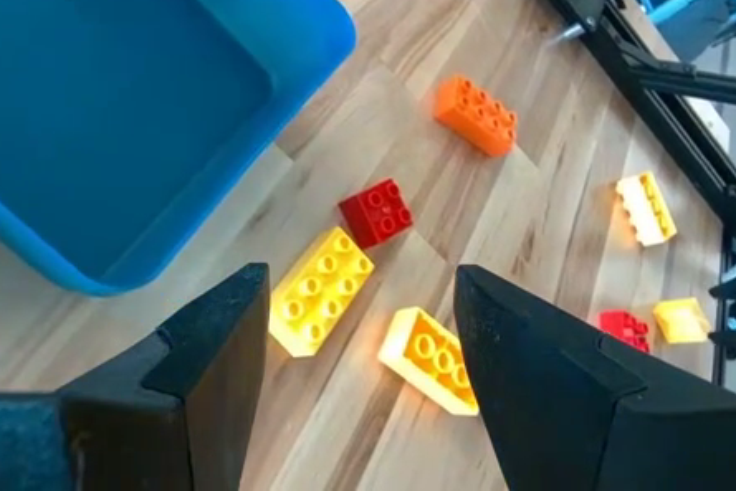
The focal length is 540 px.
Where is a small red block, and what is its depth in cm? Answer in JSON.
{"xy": [376, 212], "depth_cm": 31.3}
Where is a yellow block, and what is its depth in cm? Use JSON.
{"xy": [321, 285], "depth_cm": 27.7}
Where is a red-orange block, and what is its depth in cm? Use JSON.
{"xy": [475, 116], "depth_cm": 38.7}
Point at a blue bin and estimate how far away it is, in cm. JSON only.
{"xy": [78, 45], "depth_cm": 26.1}
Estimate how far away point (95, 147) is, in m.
0.25
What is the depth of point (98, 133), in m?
0.25
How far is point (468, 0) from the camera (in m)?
0.46
